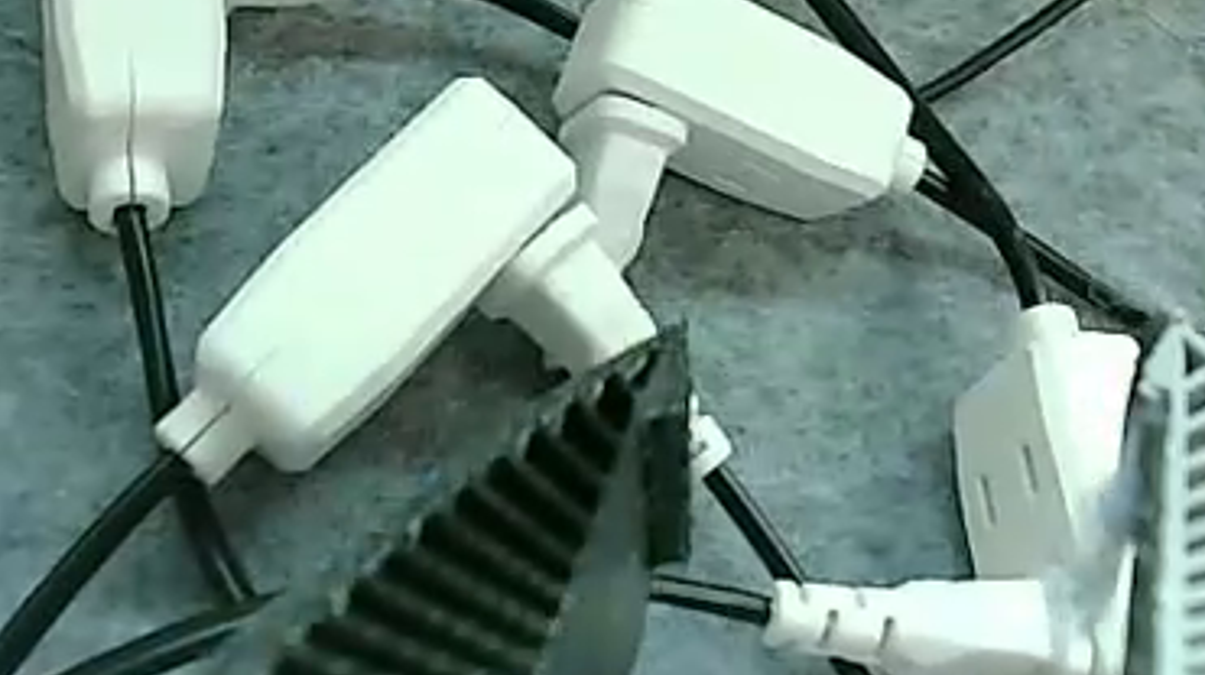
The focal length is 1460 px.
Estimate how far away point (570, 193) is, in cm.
21.5
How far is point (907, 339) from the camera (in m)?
0.254
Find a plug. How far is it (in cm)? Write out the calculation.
Pixel: (378, 270)
Edge pixels: (192, 461), (532, 122)
Size in pixels = sqrt((532 - 192)^2 + (461 - 122)^2) = 480 px
Real size: about 6.5 cm
Distance = focal length * real size / size in pixels = 1460 * 6.5 / 480 = 19.8 cm
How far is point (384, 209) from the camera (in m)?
0.201
